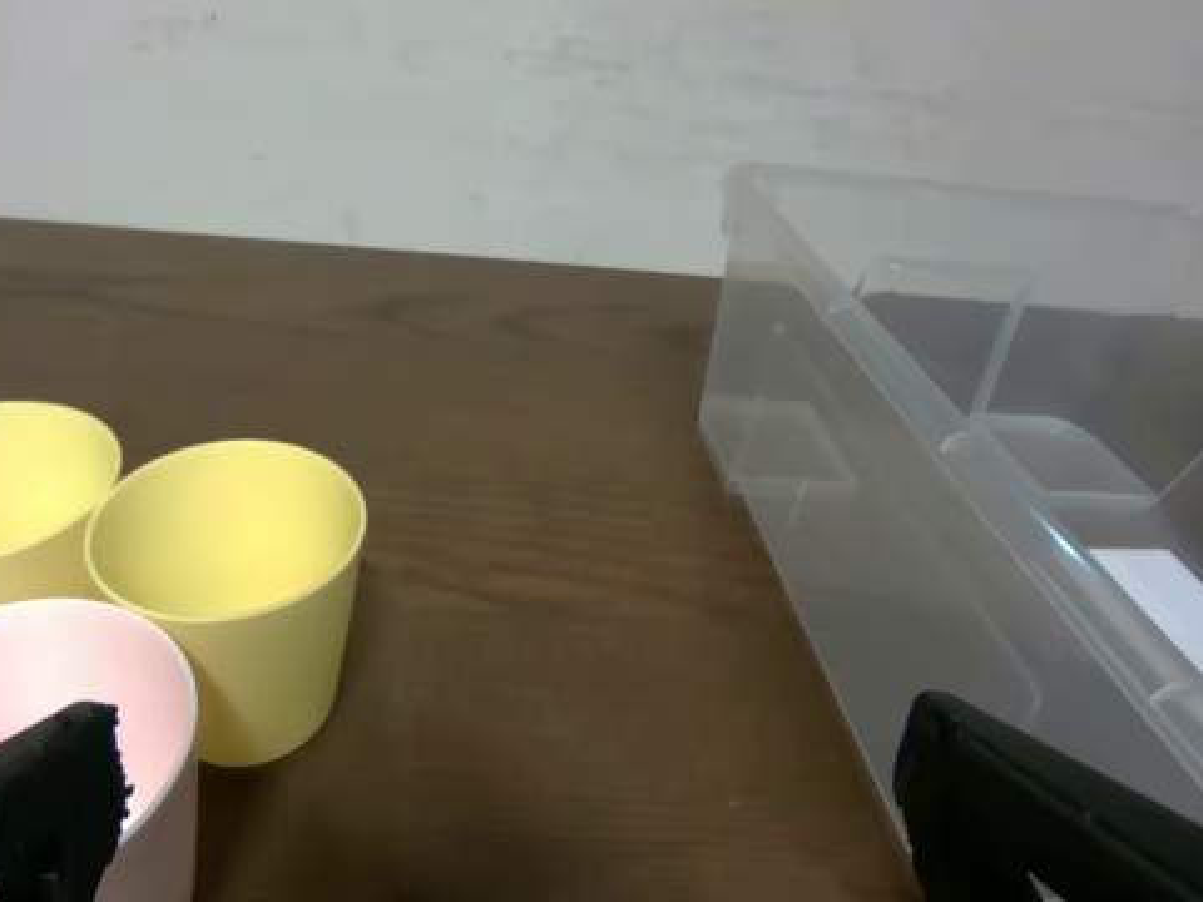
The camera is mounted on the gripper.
Is the breadth of the yellow cup at (229, 527) smaller than 30 mm?
no
Give the true size of the yellow cup at (229, 527) along its longest axis. Tell me briefly.
95 mm end to end.
Need depth of the yellow cup at (229, 527) from the camera. Tell me briefly.
Looks like 274 mm.
